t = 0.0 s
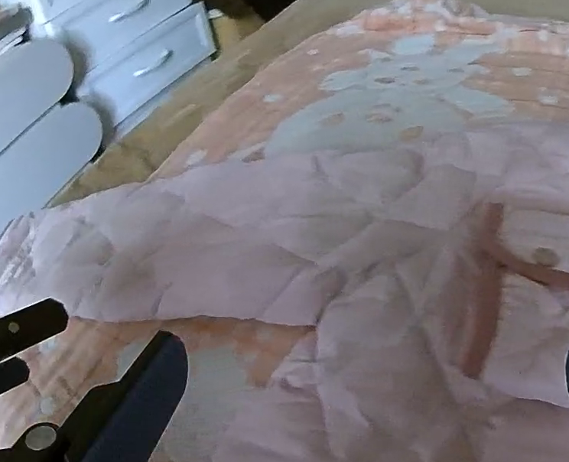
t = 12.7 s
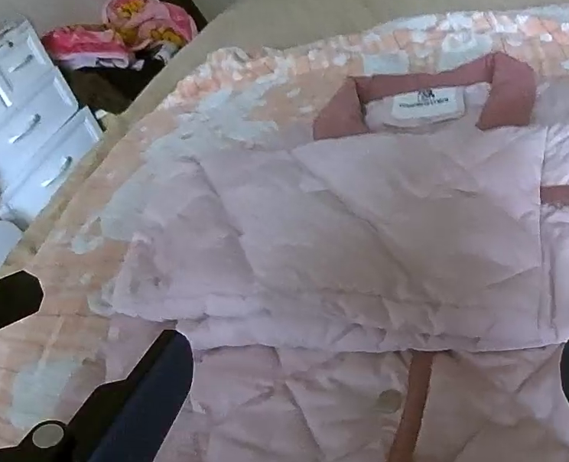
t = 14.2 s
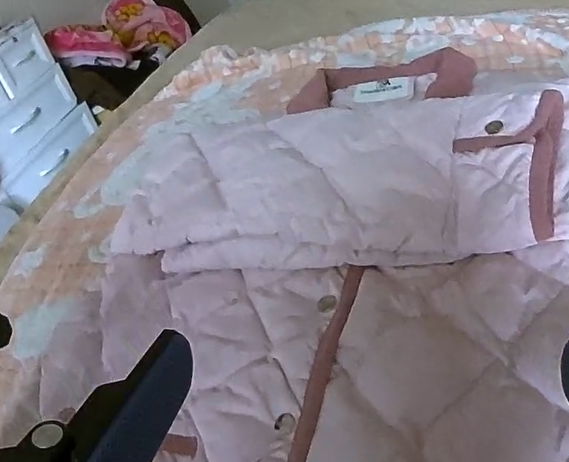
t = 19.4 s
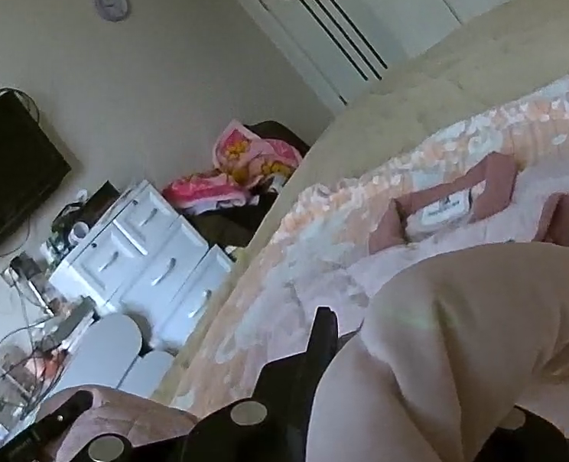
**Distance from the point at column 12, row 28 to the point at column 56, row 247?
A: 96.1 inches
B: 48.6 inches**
B

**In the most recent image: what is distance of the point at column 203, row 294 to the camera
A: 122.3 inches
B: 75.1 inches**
B

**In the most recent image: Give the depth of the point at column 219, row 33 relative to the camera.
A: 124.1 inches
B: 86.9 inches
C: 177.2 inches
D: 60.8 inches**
A

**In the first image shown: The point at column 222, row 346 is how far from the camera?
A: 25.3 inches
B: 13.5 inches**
B

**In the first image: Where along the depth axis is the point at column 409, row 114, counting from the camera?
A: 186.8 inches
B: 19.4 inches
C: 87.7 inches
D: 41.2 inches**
B

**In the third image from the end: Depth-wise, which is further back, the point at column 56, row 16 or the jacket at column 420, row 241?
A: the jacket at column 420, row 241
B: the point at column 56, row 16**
B

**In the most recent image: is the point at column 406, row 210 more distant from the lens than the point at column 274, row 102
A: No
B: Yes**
A

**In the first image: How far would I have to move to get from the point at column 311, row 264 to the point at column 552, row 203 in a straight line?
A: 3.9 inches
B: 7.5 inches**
B

